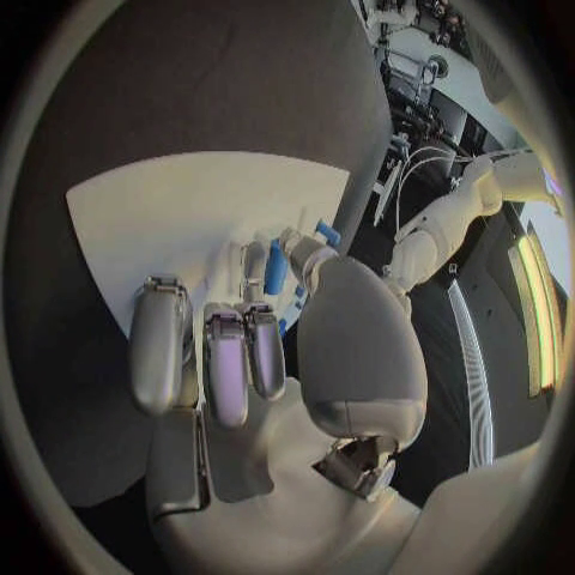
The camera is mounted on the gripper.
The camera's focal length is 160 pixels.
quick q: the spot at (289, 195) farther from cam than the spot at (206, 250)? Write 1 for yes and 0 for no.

1

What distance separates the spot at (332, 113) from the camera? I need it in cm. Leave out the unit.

16

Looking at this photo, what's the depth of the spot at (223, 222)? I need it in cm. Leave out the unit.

13

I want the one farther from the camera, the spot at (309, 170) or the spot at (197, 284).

spot at (309, 170)

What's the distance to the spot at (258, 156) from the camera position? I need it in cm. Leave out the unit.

12

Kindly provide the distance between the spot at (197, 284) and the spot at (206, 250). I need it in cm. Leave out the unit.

3

